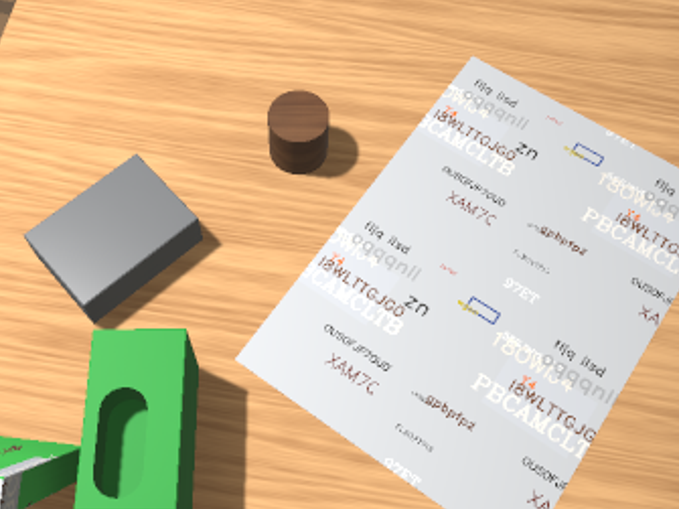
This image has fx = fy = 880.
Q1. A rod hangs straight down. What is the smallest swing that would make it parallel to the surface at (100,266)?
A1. 90°.

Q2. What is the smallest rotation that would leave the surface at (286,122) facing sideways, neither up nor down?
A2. 90°.

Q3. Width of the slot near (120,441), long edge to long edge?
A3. 2.7 centimeters.

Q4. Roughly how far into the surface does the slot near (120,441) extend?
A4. 2.5 centimeters.

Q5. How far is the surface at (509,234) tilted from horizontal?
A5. 0°.

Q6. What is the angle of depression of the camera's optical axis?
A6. 65°.

